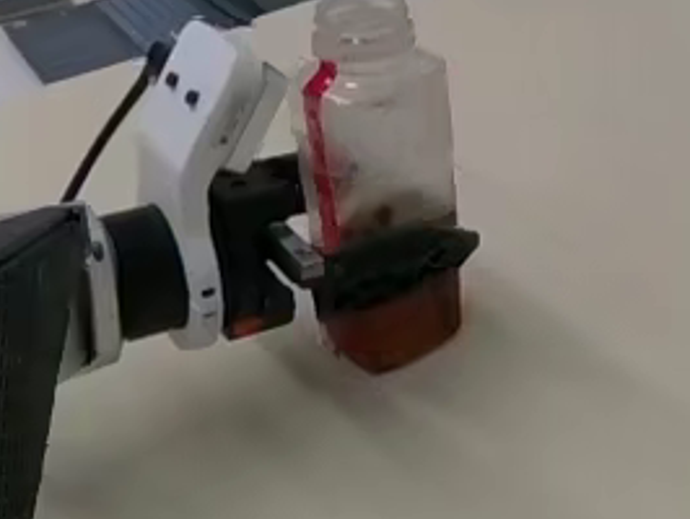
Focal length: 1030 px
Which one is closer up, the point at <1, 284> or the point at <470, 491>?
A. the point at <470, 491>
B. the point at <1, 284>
B.
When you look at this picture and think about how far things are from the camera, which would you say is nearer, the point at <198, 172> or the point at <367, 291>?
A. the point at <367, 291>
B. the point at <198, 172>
B.
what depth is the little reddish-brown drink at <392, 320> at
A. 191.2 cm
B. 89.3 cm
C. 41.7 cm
C.
